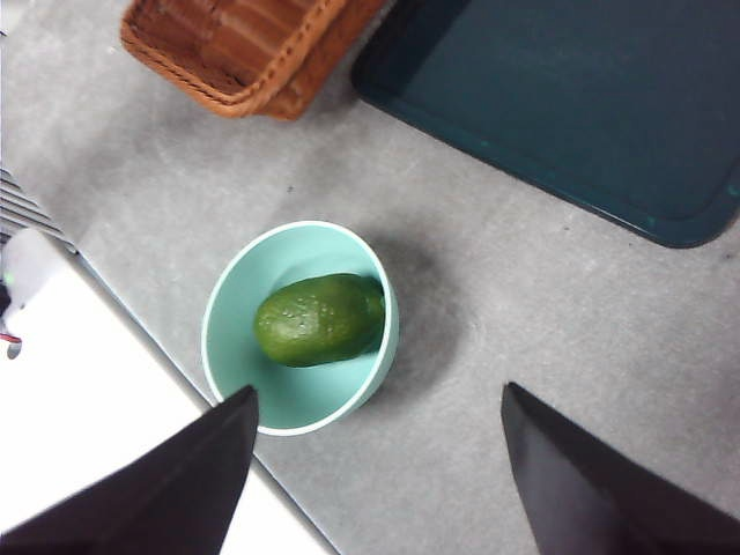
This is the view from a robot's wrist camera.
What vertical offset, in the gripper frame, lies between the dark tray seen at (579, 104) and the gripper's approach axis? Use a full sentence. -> Looking through the wrist camera, the vertical separation between the gripper's forward line and the dark tray is 54 mm up.
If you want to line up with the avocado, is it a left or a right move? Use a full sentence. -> The avocado is positioned to the gripper's left.
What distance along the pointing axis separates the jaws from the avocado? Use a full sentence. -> The avocado lies ahead of the gripper tips, along the gripper axis, by 155 mm.
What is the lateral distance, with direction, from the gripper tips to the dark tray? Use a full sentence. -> The arm's lateral step to align the jaws with the dark tray is 121 mm to the right.
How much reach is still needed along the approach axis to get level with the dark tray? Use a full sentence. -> The approach depth from the fingertips to the dark tray is about 229 mm.
